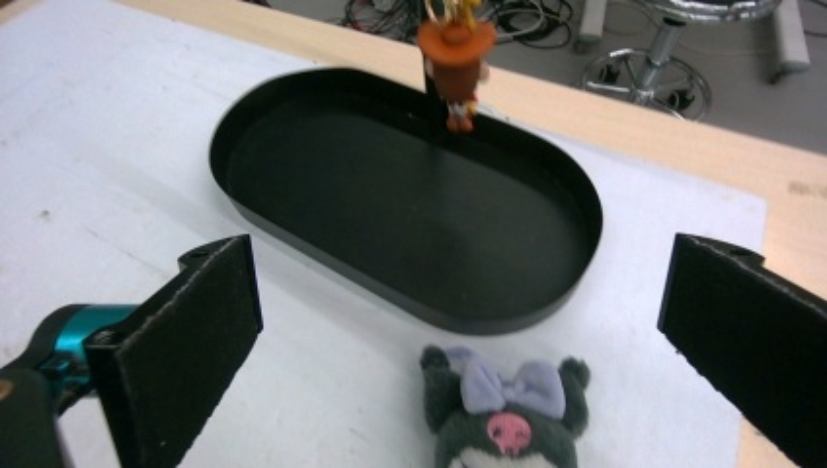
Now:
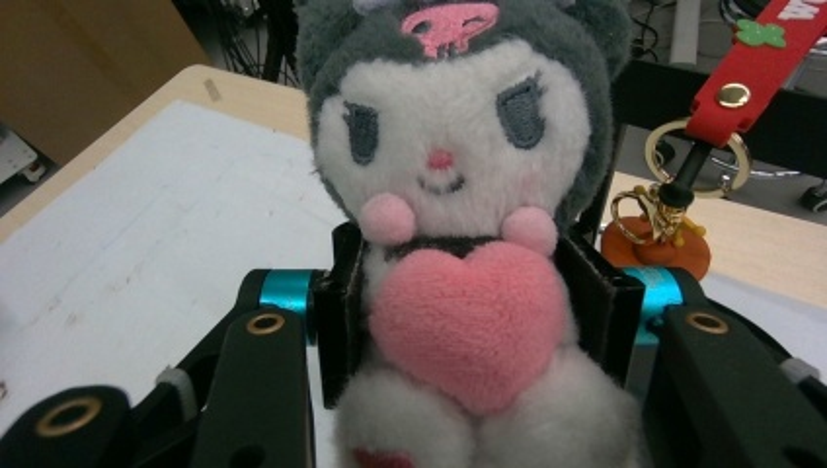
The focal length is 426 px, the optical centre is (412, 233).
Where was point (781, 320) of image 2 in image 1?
[589, 162]
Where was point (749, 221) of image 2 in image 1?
[585, 102]
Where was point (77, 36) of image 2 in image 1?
out of view
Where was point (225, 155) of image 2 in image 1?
[119, 39]
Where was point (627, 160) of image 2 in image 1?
hidden
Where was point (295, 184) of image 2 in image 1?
[191, 64]
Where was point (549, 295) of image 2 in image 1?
out of view
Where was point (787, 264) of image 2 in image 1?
[606, 132]
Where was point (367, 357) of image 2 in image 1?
out of view
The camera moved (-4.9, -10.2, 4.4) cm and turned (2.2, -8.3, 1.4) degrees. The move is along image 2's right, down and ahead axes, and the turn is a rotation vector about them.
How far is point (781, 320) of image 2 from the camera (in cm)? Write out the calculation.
Same point in image 1: (589, 162)
Lens distortion: small
Corrected for the turn = (589, 162) rotated by (-2.2, 8.3, -1.4) degrees = (663, 169)
Disparity in y = 169 − 320 = -151 px
Pixels from centre = 169 − 233 = -64 px
Depth = (focal length × move down − pixels from centre × move ahead) ÷ disparity = (426 × (-10.2) − (-64) × 4.4) ÷ (-151) = (-4345.2 − (-281.6)) ÷ (-151) = -4063.6 ÷ (-151) = 26.9 cm
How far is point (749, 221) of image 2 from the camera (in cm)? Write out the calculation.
Same point in image 1: (585, 102)
Lens distortion: small
Corrected for the turn = (585, 102) rotated by (-2.2, 8.3, -1.4) degrees = (656, 106)
Disparity in y = 106 − 221 = -115 px
Pixels from centre = 106 − 233 = -127 px
Depth = (focal length × move down − pixels from centre × move ahead) ÷ disparity = (426 × (-10.2) − (-127) × 4.4) ÷ (-115) = (-4345.2 − (-558.8)) ÷ (-115) = -3786.4 ÷ (-115) = 32.9 cm
